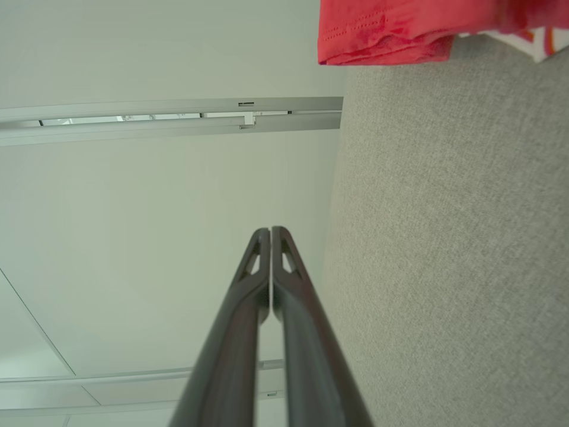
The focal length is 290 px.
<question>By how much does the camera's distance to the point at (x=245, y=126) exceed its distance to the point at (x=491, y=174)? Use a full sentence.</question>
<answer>The camera's distance to the point at (x=245, y=126) is greater than its distance to the point at (x=491, y=174) by 52.4 cm.</answer>
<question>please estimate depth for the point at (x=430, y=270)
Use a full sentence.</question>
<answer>The depth of the point at (x=430, y=270) is 20.7 cm.</answer>
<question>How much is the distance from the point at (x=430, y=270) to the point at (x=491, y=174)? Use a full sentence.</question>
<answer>The point at (x=430, y=270) and the point at (x=491, y=174) sit about 7.9 cm from each other.</answer>
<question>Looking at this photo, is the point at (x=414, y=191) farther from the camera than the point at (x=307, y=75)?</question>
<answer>No</answer>
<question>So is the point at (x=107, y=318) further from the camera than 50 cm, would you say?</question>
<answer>Yes</answer>
